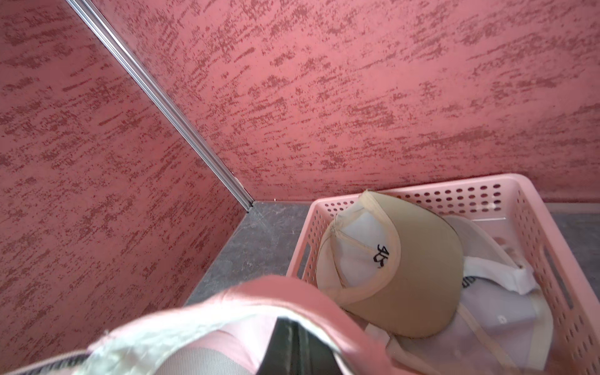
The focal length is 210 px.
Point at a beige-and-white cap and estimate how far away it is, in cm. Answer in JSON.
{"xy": [390, 252], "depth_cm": 34.7}
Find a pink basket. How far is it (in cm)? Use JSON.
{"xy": [498, 201], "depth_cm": 32.4}
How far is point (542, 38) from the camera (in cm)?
22.9
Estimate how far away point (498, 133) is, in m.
0.309
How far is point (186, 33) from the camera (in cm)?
43.5
